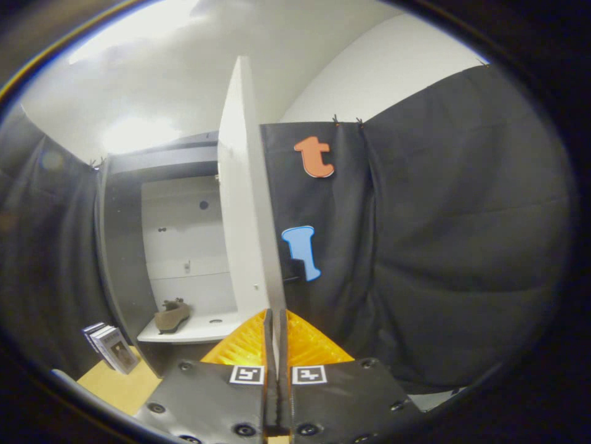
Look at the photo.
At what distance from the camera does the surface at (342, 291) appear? 1.020m or so.
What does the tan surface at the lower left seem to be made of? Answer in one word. Wood
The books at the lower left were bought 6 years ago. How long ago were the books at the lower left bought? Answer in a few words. 6 years ago
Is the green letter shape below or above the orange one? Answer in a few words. It's blue, not green, and below.
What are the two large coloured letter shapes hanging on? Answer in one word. Curtain
